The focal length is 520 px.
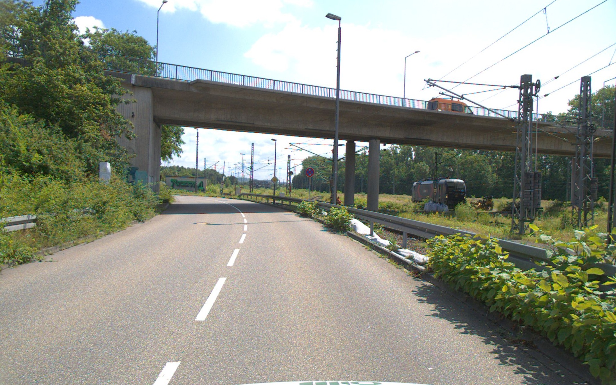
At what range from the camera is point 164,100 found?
35.3 metres

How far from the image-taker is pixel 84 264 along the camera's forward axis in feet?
34.7

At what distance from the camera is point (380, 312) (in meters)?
6.50

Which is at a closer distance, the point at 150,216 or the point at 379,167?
the point at 150,216

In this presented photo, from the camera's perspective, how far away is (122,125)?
27.7m

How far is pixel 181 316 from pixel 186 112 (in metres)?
31.6

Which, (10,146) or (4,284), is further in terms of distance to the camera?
(10,146)

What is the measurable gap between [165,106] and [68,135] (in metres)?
11.8

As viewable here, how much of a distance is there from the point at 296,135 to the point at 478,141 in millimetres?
17621

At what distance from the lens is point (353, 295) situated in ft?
24.6

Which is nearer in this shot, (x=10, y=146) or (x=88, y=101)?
(x=10, y=146)

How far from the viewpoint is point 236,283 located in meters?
8.38

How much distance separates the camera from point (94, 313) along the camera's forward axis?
6322mm

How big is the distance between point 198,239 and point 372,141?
32.0m

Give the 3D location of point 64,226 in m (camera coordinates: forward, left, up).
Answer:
(13.35, 6.41, -0.91)

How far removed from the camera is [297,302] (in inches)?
279

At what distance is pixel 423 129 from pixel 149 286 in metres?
41.8

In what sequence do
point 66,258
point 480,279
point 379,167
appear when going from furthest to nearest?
point 379,167 → point 66,258 → point 480,279

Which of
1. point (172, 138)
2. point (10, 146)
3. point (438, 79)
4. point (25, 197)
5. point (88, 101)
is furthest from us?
point (172, 138)

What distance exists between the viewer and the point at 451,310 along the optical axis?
6.59 metres

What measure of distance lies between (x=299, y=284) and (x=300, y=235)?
894 cm

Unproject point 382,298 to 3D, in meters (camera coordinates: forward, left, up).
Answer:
(7.31, -0.98, -1.46)

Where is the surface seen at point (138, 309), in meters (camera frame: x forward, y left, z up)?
(6.65, 2.24, -1.47)
